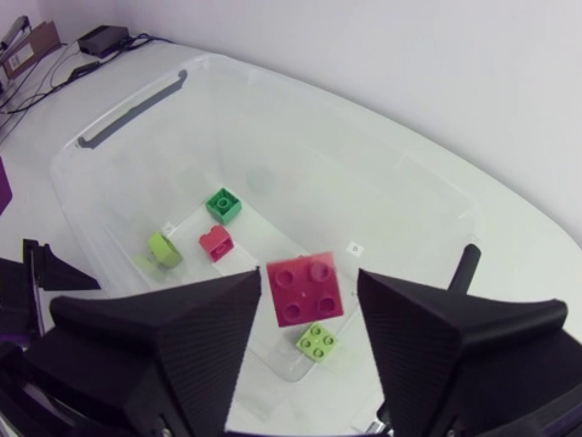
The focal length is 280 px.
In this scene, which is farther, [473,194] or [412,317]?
[473,194]

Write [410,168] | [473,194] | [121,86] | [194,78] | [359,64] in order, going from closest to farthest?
1. [410,168]
2. [194,78]
3. [473,194]
4. [359,64]
5. [121,86]

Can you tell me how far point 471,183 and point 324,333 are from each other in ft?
1.123

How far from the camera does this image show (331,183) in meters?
0.228

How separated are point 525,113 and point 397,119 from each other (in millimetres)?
239

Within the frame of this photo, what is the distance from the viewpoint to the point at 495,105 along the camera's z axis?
317 mm

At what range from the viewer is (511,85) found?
27.6cm

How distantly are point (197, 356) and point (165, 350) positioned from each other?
0.64 inches

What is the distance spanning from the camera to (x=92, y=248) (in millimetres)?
307

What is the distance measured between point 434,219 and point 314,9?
41.3 cm

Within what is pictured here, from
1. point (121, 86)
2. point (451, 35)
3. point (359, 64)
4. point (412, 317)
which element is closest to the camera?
point (412, 317)

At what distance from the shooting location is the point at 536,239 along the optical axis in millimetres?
336

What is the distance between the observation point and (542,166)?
1.059 feet

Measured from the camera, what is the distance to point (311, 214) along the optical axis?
0.273 metres

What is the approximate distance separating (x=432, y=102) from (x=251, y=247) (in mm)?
368

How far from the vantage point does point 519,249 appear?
0.327 m

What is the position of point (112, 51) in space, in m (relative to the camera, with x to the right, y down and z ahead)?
(-0.563, -0.494, 0.596)

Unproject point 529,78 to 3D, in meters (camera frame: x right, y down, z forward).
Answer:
(0.341, -0.200, 0.246)

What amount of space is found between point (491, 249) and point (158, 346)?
426 millimetres

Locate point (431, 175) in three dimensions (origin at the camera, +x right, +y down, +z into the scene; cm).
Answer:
(9.1, -2.8, 16.2)

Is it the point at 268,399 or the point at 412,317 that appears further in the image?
the point at 268,399

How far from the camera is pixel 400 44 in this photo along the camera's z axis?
34.4 cm

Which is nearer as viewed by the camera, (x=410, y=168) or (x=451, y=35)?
(x=410, y=168)
